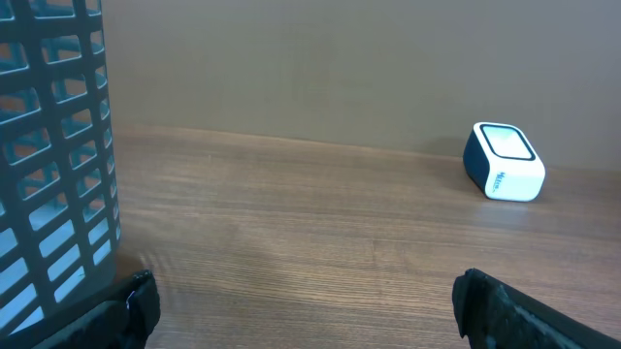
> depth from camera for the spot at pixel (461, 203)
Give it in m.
Approx. 0.480 m
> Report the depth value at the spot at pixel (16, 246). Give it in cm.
Approx. 18.0 cm
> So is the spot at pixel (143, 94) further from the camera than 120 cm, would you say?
No
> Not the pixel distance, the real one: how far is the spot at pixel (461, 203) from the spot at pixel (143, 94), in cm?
Approx. 59.6 cm
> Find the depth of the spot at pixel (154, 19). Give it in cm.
Approx. 53.1 cm
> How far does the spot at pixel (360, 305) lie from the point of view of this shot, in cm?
Approx. 30.1 cm
